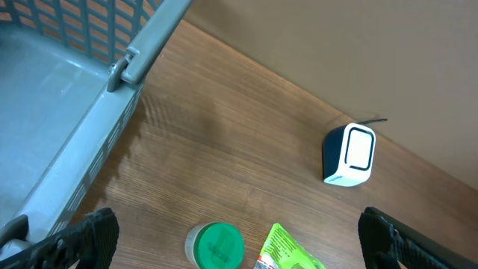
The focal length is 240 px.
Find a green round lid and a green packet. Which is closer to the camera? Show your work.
Green round lid: at (219, 249), depth ≈ 31.9 cm
Green packet: at (282, 255), depth ≈ 41.4 cm
Comparison: 31.9 < 41.4
Closer: green round lid
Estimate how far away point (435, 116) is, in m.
0.544
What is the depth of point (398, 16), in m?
0.384
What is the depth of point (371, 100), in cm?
56.1
